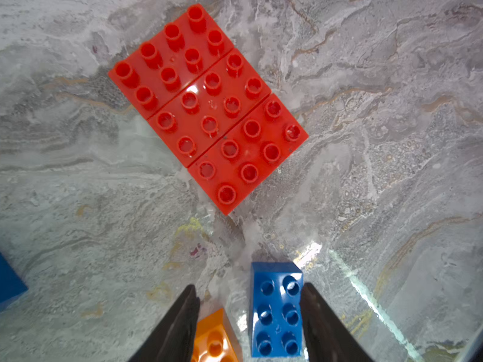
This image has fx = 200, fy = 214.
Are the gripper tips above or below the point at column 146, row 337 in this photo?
Above
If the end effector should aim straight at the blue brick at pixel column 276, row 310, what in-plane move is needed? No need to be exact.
Right: 2 centimetres; down: 4 centimetres
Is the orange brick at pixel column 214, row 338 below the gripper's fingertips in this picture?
Yes
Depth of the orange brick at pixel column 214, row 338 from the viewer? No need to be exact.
About 12 centimetres
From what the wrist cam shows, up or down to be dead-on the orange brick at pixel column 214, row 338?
Down
